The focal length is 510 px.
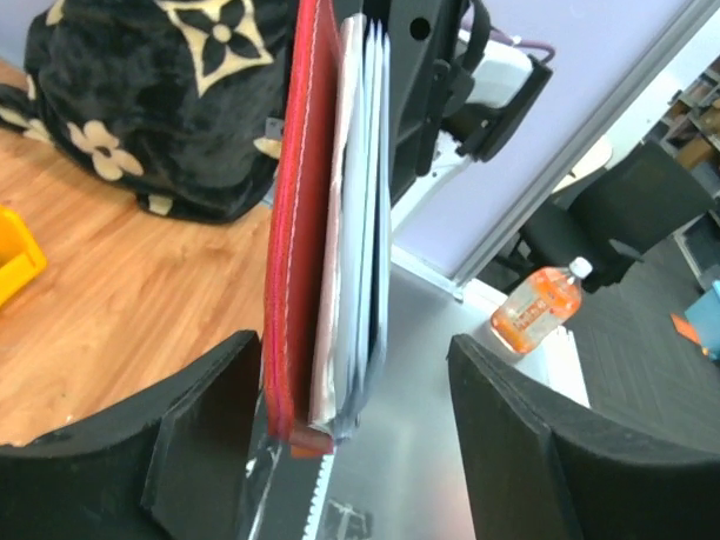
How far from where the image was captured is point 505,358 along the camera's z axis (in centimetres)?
91.4

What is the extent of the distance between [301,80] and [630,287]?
4119 millimetres

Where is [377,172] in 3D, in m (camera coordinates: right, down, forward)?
(0.004, -0.022, 0.115)

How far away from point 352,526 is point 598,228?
2.357 metres

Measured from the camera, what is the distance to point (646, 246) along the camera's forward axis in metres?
2.296

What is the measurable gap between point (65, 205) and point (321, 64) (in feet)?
2.263

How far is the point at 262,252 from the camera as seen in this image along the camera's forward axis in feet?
2.629

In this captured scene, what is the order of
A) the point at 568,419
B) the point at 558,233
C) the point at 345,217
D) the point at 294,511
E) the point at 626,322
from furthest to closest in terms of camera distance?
the point at 626,322 → the point at 558,233 → the point at 294,511 → the point at 345,217 → the point at 568,419

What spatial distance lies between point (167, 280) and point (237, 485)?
1.960 ft

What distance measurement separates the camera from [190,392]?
0.092 metres

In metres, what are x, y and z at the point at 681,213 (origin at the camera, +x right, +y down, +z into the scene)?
(1.448, -0.254, 2.290)

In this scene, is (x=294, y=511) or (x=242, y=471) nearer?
(x=242, y=471)

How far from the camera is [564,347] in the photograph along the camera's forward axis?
1.036 meters

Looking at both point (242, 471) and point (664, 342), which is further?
point (664, 342)

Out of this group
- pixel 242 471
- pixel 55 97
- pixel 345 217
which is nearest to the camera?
pixel 345 217

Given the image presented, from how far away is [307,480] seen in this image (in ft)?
1.879

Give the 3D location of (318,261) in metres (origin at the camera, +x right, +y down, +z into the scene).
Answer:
(-0.009, -0.002, 0.105)

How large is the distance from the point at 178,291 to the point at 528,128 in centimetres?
58.7

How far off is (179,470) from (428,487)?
627mm

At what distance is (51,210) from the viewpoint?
25.90 inches

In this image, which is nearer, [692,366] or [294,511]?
[294,511]

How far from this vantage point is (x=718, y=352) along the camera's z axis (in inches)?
139.39

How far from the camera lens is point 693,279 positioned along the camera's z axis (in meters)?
4.540
